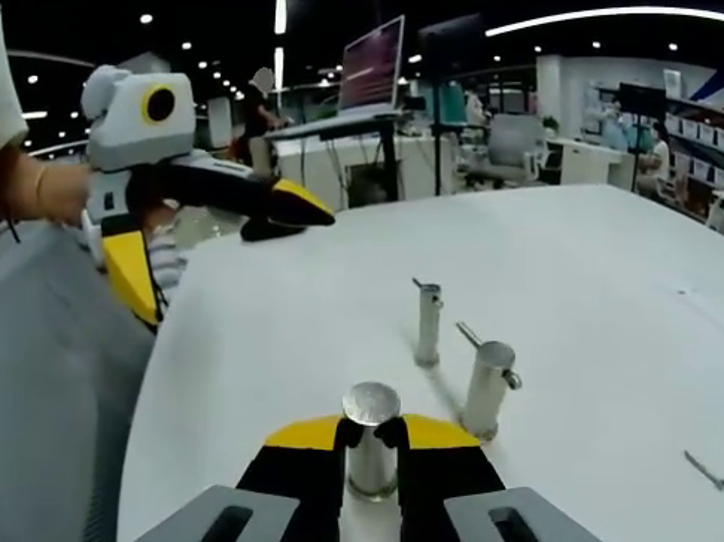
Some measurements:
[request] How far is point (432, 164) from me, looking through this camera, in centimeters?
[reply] 204.7 centimeters.
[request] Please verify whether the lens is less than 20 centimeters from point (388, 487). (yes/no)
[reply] Yes.
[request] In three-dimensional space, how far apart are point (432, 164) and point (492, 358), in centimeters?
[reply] 210.7 centimeters.
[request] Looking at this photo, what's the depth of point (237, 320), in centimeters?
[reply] 28.6 centimeters.
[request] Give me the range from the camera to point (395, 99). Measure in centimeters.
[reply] 59.4 centimeters.
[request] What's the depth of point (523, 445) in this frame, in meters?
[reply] 0.146 meters.
